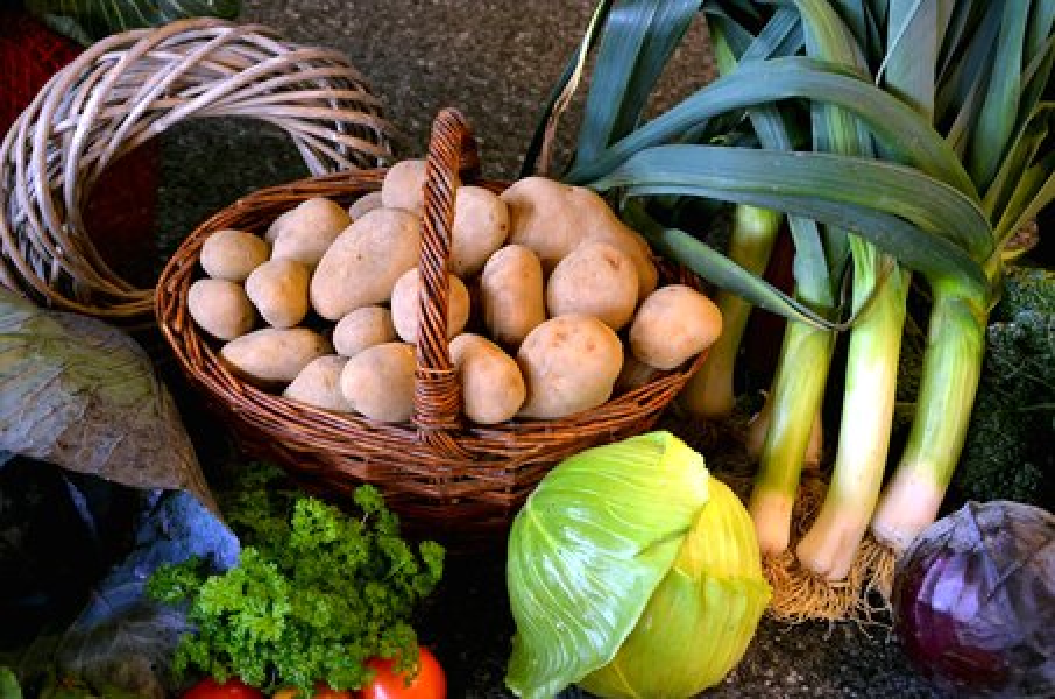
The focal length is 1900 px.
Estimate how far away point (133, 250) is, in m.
1.501
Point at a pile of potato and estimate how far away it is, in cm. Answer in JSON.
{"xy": [501, 311], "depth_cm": 122.0}
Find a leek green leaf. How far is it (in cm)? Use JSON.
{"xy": [827, 196], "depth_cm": 122.0}
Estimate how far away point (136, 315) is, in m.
1.380
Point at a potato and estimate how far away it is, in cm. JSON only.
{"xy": [571, 224], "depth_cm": 127.4}
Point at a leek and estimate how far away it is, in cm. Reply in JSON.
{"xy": [734, 315], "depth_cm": 137.3}
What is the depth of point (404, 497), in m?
1.225
